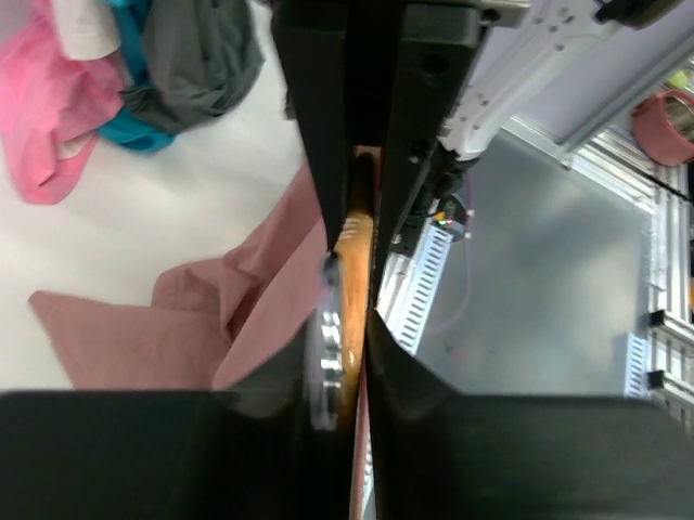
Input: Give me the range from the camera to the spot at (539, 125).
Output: 80.6 centimetres
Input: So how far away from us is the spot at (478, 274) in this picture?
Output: 63.8 centimetres
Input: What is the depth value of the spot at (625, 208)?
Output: 80.0 centimetres
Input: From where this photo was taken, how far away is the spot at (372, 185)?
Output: 17.3 centimetres
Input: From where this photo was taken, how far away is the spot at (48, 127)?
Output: 46.3 centimetres
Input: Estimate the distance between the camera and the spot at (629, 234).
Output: 77.5 centimetres
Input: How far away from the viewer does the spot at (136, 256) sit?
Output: 50.0 centimetres
